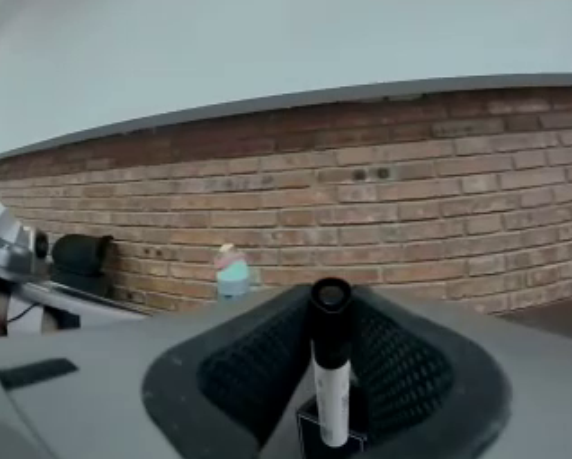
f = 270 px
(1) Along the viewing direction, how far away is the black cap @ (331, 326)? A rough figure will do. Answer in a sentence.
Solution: I'd estimate 11 centimeters.
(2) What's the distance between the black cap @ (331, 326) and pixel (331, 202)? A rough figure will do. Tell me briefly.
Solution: Best guess: 71 centimeters.
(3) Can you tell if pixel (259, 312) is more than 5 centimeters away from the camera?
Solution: Yes
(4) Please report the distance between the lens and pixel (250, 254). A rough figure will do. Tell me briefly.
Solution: Approximately 89 centimeters.
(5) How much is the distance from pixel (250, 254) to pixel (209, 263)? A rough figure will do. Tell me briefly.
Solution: roughly 16 centimeters
